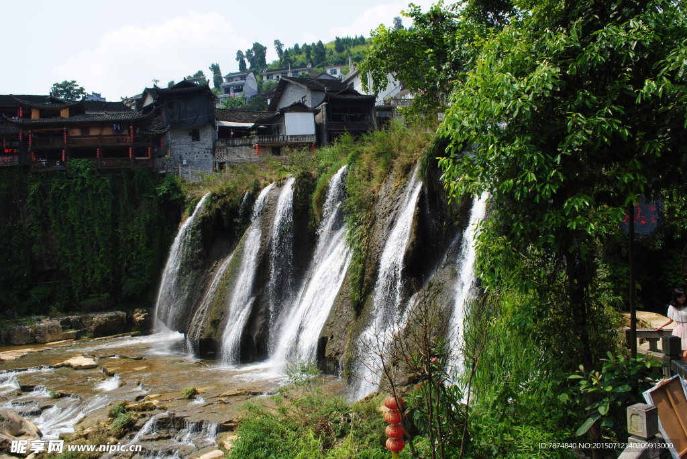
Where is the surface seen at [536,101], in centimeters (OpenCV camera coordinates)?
(220, -146, 575)

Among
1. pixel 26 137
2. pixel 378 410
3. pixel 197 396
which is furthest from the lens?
pixel 26 137

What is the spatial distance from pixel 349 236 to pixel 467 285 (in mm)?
4863

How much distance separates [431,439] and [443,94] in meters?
12.5

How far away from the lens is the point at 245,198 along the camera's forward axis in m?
20.7

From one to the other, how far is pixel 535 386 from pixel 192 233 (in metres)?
18.6

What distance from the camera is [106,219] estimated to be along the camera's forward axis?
96.9 ft

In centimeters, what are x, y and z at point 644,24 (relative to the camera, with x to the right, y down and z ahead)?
(346, -236, 579)

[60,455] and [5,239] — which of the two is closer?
[60,455]

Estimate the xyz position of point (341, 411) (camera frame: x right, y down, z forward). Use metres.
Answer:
(-0.04, 2.86, 7.91)

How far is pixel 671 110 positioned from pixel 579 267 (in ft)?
6.82

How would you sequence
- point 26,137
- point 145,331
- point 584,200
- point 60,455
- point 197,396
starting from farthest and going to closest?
1. point 26,137
2. point 145,331
3. point 197,396
4. point 60,455
5. point 584,200

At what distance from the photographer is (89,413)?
12.1 meters

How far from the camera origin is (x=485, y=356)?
22.8ft

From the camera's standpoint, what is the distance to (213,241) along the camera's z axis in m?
22.4

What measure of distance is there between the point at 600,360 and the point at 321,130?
3211 cm

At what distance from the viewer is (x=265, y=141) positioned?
35188mm

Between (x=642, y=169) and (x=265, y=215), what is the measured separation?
14.6 meters

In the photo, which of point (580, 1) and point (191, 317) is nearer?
point (580, 1)

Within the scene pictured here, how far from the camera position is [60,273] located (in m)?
29.0

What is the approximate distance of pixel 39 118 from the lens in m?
31.9

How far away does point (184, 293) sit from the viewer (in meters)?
21.7

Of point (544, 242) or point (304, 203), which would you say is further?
point (304, 203)
